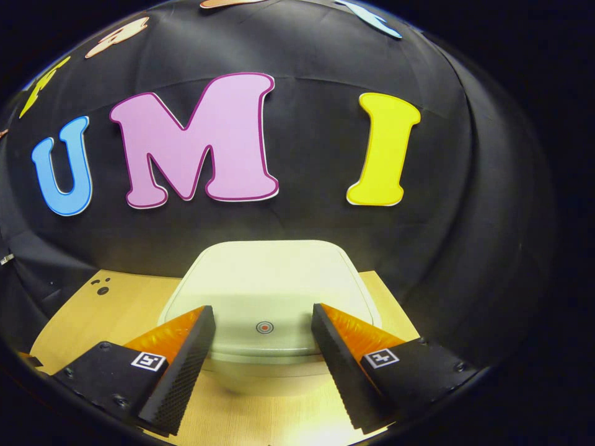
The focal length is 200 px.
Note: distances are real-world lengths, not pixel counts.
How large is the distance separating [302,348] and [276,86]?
413 mm

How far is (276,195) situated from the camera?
15.53 inches

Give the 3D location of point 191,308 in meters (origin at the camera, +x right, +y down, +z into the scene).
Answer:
(-0.091, 0.087, 0.144)

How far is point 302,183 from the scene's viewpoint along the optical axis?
390 mm

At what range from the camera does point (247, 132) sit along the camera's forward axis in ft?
1.024

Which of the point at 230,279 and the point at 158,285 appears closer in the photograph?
the point at 230,279

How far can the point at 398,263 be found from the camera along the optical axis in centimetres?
58.2

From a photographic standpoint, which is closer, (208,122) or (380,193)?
(208,122)

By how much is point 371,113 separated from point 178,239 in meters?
0.540

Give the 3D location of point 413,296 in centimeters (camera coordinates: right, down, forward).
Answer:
(47.1, 31.0, 63.2)

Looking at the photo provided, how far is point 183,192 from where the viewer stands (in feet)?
1.151

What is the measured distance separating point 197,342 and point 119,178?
1.436 feet

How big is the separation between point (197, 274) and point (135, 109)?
38.0 cm

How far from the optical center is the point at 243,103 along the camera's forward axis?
11.06 inches

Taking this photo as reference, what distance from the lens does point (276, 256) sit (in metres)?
0.250

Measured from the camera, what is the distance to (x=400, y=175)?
0.407 metres

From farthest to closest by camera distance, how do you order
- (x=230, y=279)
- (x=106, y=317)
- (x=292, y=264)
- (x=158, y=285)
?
(x=158, y=285) → (x=106, y=317) → (x=292, y=264) → (x=230, y=279)

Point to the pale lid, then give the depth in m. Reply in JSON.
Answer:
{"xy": [267, 285], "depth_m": 0.187}
